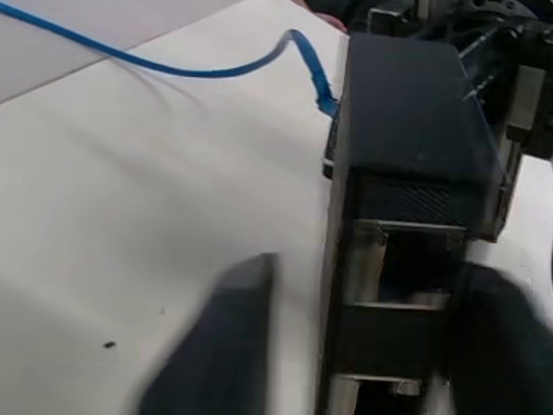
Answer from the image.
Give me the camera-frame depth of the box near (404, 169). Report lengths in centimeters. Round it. 8 centimeters
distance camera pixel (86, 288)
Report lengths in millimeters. 237 millimeters
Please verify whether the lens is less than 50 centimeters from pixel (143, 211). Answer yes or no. Yes
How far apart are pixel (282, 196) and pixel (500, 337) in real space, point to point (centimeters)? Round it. 28 centimeters
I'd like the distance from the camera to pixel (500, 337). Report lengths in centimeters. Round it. 8 centimeters
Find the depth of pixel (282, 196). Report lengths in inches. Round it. 14 inches
